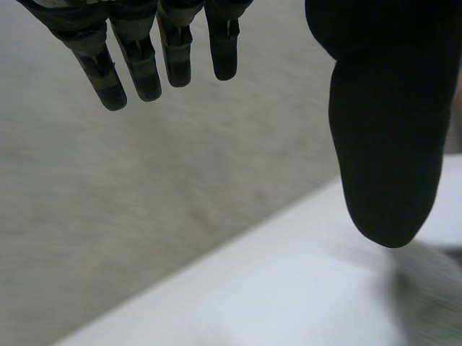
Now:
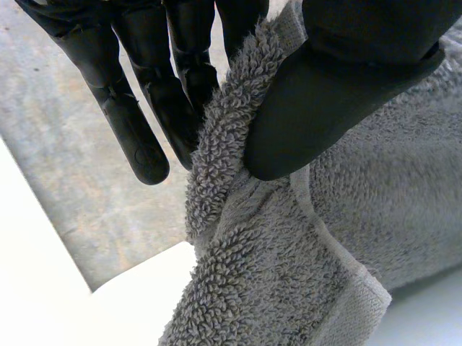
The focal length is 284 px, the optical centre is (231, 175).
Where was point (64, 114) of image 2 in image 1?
out of view
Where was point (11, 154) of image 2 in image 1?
out of view
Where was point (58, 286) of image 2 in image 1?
out of view
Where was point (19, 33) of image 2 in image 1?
out of view
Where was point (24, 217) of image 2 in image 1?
out of view
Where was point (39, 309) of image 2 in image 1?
out of view
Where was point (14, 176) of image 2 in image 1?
out of view
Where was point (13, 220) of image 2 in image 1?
out of view
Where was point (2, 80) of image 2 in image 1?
out of view
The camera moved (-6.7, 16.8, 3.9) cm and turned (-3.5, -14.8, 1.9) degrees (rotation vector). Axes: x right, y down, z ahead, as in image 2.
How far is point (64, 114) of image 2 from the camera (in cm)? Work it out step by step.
Match in image 1: out of view, so can't triangulate
Depth ≈ 60.0 cm
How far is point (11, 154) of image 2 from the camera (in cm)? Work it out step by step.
Match in image 1: out of view, so can't triangulate
Depth ≈ 58.6 cm
